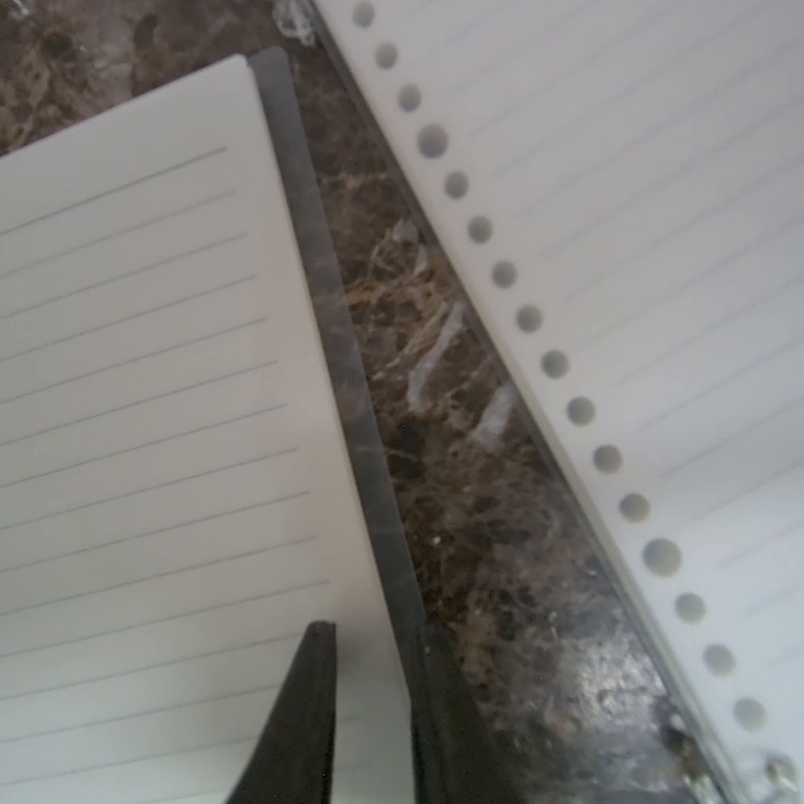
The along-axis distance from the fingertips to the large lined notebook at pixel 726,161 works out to 3.3 centimetres.
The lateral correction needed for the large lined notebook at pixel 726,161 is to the right.
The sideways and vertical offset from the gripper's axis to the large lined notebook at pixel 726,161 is 6.6 centimetres right and 8.2 centimetres up.
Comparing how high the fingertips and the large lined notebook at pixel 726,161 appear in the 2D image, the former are lower.
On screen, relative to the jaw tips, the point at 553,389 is higher.
